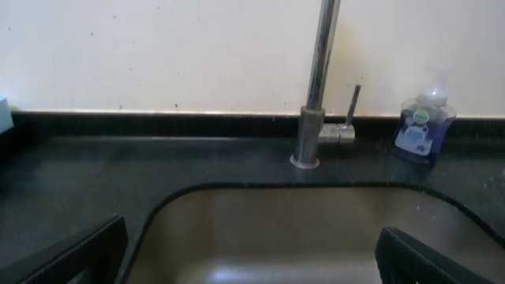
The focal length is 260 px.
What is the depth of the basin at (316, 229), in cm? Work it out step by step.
Actual size ≈ 37.4 cm
Edges: (143, 235), (489, 235)
Size in the image = 489 − 143 = 346 px
Distance = focal length × actual size / size in the image = 260 × 37.4 / 346 = 28.1 cm
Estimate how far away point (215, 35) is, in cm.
42.5
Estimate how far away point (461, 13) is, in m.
0.410
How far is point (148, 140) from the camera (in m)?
0.437
